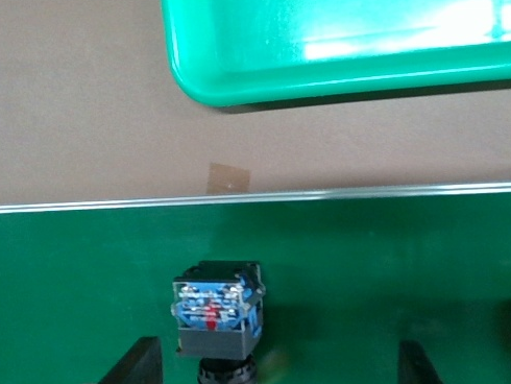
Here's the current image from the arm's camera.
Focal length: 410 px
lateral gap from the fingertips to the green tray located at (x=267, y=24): 1.4 centimeters left
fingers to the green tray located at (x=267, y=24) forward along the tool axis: 10.1 centimeters
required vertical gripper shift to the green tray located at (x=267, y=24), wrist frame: 15.8 centimeters up
